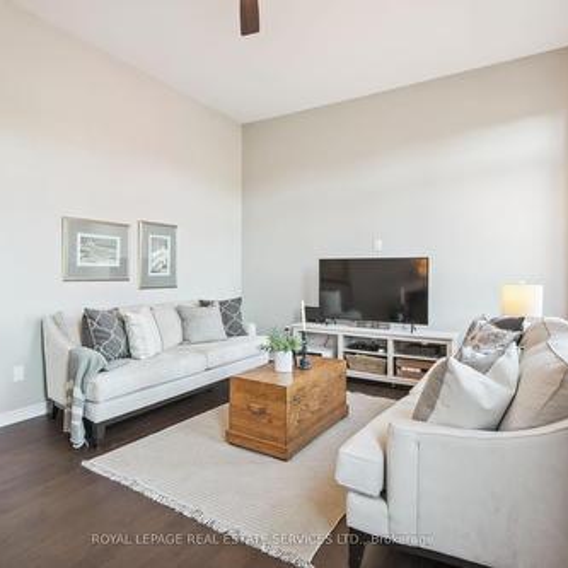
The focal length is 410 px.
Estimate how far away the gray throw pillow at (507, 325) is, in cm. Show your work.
Endpoints: (490, 321), (525, 321)
Physical size ≈ 24.9 cm
Size in the image = 525 - 490 = 35 px
Depth = focal length × physical size / size in the image = 410 × 24.9 / 35 = 291.7 cm
